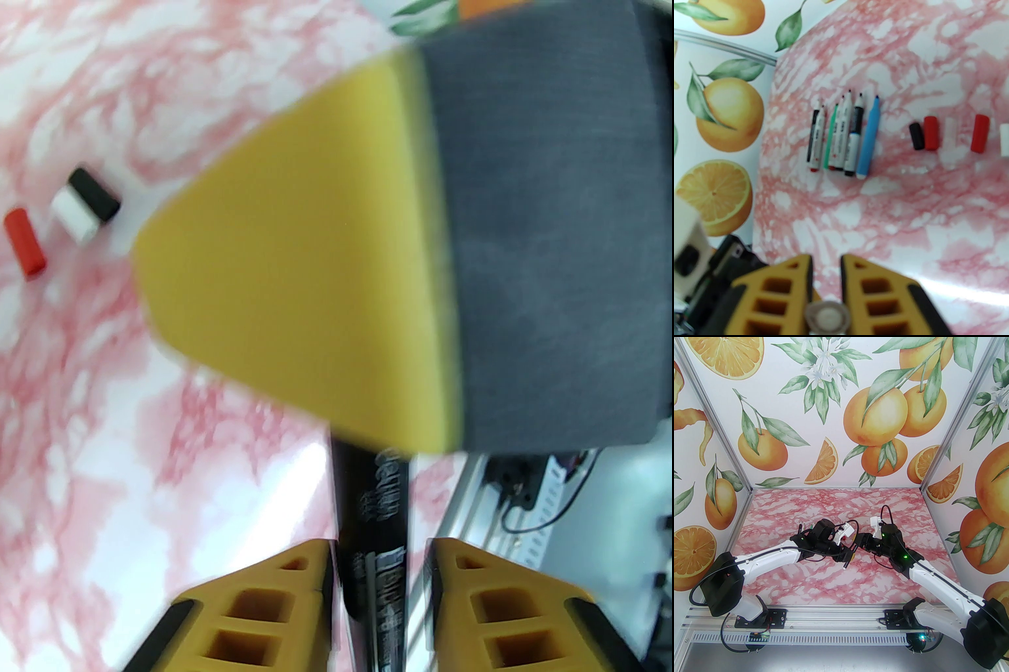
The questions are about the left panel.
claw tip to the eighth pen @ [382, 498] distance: 28 millimeters.
